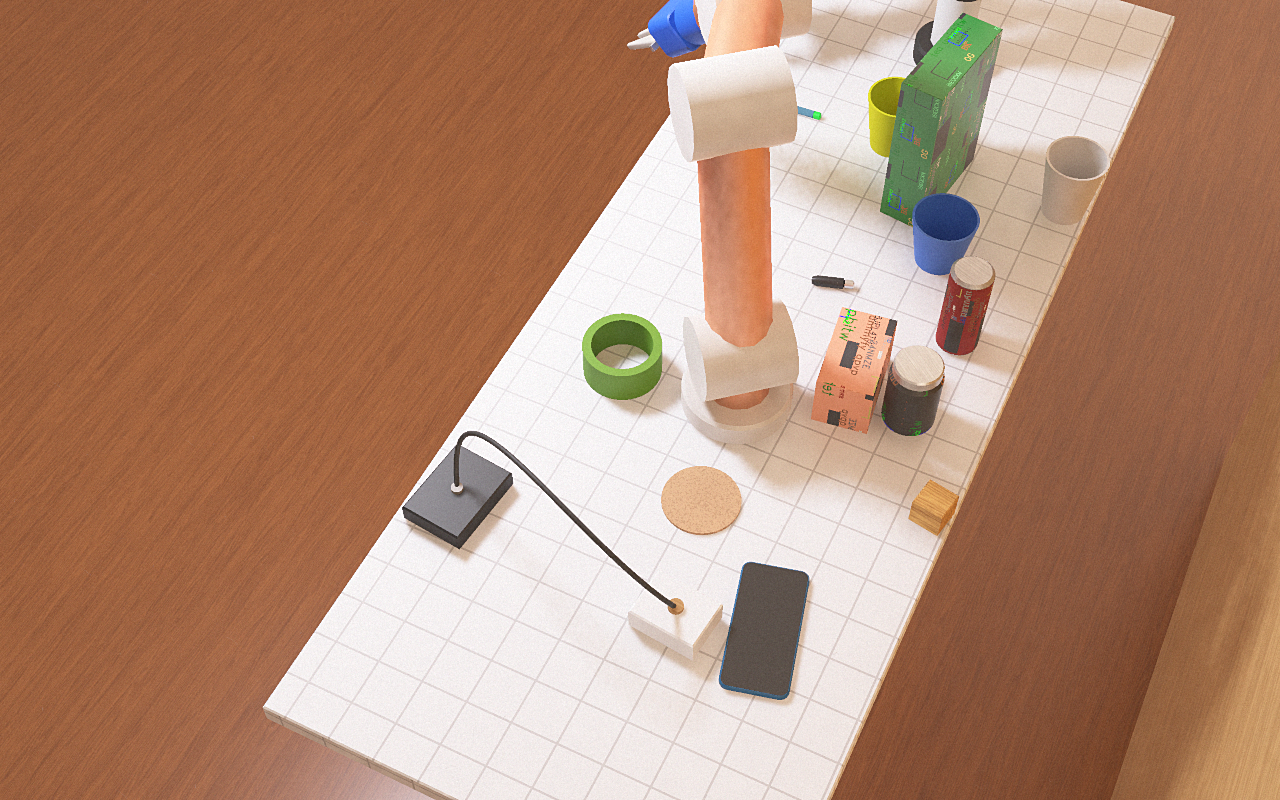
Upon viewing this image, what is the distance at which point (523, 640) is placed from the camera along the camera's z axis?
5.835ft

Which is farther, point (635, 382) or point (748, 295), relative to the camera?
point (635, 382)

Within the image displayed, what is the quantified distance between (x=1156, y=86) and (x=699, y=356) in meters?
2.236

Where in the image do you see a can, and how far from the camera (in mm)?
[965, 305], 1932 mm

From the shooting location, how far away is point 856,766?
2.697m

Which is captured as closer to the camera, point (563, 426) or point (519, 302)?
point (563, 426)

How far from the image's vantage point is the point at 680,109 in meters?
1.677

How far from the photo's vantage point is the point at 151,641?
9.315 ft

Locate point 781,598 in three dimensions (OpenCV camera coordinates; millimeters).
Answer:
(157, 221, 1800)

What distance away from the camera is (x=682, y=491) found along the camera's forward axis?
189.0cm

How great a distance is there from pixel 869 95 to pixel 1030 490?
1115 millimetres

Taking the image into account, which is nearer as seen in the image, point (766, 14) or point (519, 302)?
point (766, 14)

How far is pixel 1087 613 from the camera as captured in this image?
2.868m

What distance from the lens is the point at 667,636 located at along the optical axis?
175.3 cm

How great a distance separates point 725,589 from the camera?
1816 millimetres

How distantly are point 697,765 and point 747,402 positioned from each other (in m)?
0.444

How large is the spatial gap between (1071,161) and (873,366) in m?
0.462

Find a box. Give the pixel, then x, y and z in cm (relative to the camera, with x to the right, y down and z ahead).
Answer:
(853, 370), at (25.1, -3.5, 190.5)

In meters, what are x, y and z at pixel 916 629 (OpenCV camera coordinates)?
(0.487, 0.404, 2.850)
